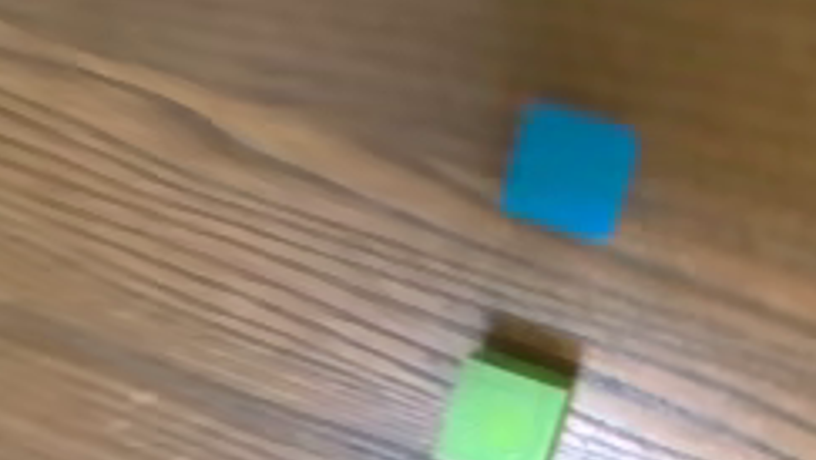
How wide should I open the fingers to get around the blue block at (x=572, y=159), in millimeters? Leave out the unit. 27
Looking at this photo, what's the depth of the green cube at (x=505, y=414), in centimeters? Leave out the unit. 25.5
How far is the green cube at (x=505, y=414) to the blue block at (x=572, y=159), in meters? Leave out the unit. 0.061
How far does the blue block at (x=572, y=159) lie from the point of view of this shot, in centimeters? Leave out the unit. 25.3
